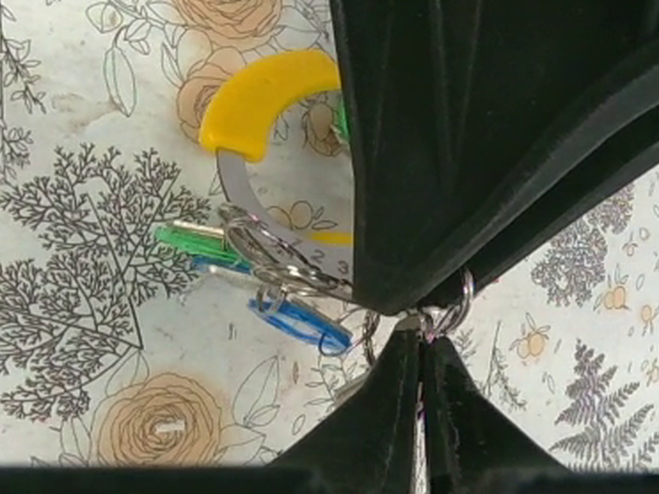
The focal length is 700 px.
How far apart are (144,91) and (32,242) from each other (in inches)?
2.18

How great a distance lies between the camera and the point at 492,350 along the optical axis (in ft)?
0.950

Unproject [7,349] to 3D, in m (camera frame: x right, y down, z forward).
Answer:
(-0.089, 0.029, 0.206)

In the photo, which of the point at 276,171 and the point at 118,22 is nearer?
the point at 118,22

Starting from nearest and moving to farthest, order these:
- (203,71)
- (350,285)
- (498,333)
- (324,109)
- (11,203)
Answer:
(350,285) → (11,203) → (203,71) → (324,109) → (498,333)

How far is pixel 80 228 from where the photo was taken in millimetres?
214

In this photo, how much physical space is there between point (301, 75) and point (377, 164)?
0.069m

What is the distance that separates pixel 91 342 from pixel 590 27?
169 millimetres

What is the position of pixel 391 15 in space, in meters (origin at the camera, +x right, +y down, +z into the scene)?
(0.012, -0.045, 0.135)

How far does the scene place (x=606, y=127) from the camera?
10.5cm

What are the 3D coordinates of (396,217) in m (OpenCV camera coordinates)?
(0.014, -0.006, 0.140)

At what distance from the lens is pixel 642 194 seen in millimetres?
333

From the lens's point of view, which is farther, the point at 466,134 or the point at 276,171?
the point at 276,171

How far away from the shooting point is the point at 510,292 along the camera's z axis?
11.55 inches

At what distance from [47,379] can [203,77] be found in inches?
4.05

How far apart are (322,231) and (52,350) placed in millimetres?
92

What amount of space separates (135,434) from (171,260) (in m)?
0.055

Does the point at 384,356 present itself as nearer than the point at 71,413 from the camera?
Yes

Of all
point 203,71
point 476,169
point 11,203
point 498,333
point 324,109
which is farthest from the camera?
point 498,333

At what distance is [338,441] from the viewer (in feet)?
0.284

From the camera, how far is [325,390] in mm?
253

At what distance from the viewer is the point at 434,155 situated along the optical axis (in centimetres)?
13.1

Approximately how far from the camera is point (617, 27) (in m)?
0.102
